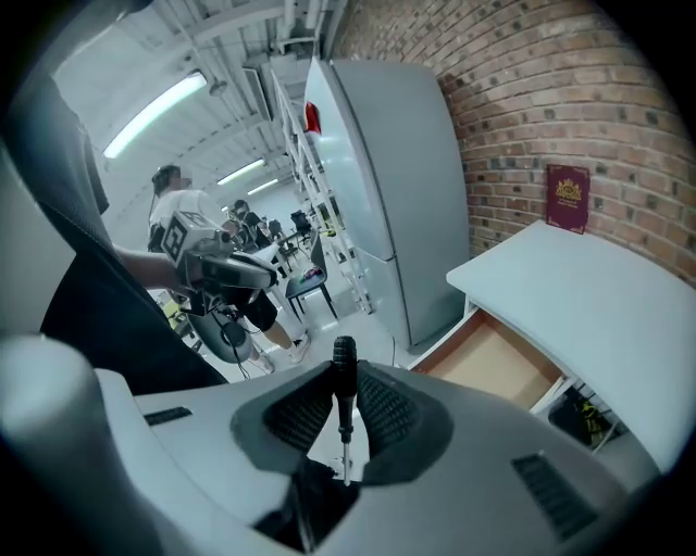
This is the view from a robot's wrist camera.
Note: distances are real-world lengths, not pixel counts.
Operator: Could you work out the distance between point x=198, y=236 and point x=265, y=142?
Robot: Around 4.214 m.
Operator: Depth to point x=293, y=353, please.
Robot: Around 1.165 m.
Operator: Nearer to camera: point x=434, y=272, or point x=198, y=236?
Robot: Point x=198, y=236.
Operator: Report the point-to-point distance between point x=405, y=250 and point x=395, y=348.
Robot: Around 0.703 m.
Operator: Where along the depth axis is point x=207, y=288, counting from the camera?
Robot: Around 0.220 m.
Operator: dist point x=434, y=272 to point x=207, y=288?
Robot: Around 0.869 m.
Operator: Which one is more distant from the lens: point x=405, y=250 or point x=395, y=348?
Robot: Point x=395, y=348.
